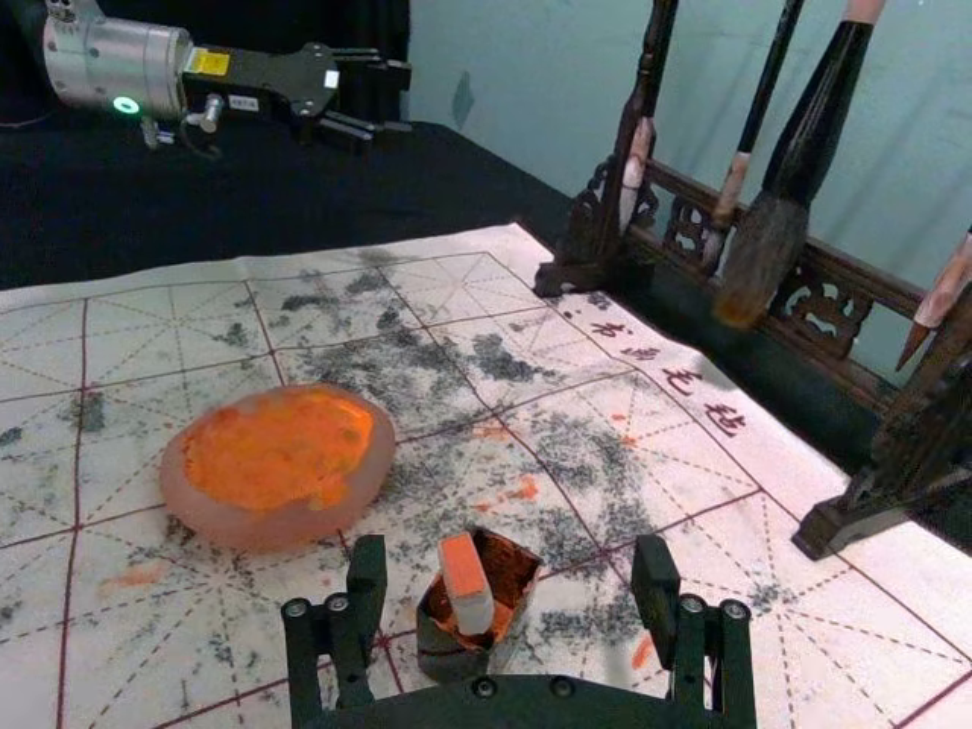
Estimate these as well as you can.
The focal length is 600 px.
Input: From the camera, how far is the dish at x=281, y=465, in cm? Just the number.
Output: 26.4
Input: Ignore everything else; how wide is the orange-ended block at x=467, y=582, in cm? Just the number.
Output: 1.1
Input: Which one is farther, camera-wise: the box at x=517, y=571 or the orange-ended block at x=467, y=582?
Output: box
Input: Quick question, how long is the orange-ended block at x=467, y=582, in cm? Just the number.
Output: 3.0
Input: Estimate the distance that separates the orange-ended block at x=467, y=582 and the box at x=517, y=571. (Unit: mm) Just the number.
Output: 53
